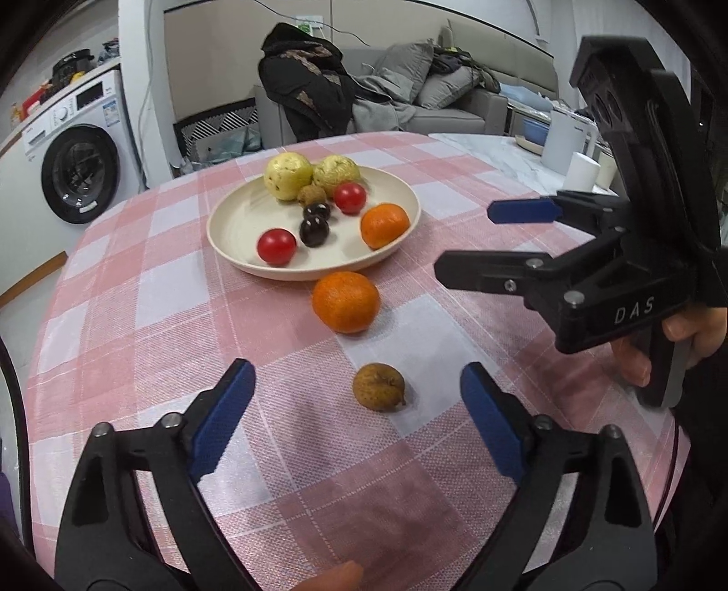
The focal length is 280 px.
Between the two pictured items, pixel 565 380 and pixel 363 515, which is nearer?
pixel 363 515

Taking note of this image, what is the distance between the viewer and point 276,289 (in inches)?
8.05

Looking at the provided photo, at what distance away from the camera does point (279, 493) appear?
105 mm

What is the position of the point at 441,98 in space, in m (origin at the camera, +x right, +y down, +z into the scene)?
(0.503, -1.113, 1.349)

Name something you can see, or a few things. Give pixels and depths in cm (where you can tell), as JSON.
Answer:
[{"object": "small brown longan", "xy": [379, 386], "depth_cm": 12.6}, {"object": "cream plate", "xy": [218, 236]}, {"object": "loose orange", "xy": [346, 302], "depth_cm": 15.5}, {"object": "marble side table", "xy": [509, 155], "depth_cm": 78.1}]

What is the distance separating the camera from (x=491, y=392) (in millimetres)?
82

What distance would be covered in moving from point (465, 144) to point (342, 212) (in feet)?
2.534

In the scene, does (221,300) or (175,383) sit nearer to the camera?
(175,383)

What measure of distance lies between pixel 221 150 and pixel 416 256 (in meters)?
1.743

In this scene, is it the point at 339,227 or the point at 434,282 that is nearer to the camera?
the point at 434,282

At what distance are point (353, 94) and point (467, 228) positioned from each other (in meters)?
1.073

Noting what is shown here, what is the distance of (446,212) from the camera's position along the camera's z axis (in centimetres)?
28.5

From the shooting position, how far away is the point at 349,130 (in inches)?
42.36

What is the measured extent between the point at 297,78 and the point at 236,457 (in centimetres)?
111.5

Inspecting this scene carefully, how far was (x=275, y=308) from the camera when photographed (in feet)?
0.626

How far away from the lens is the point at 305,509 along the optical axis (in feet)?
0.328

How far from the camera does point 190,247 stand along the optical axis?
0.246 meters

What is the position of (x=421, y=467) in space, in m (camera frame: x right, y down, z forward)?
(0.032, 0.092, 0.116)
